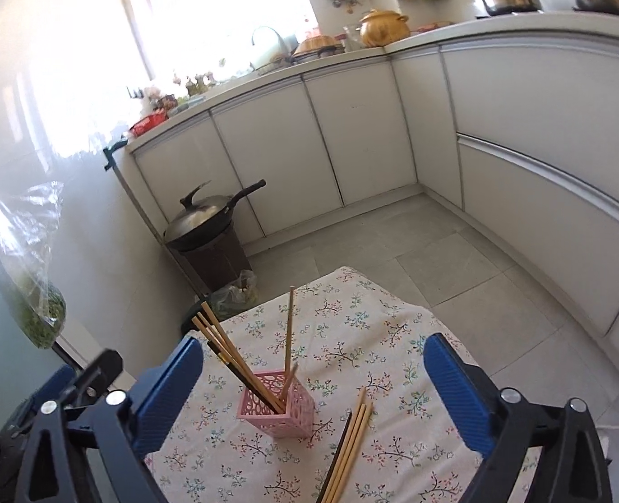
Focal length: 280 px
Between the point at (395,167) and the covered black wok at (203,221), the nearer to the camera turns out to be the covered black wok at (203,221).
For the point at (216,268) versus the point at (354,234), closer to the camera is the point at (216,268).
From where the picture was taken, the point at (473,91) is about 60.9 centimeters away.
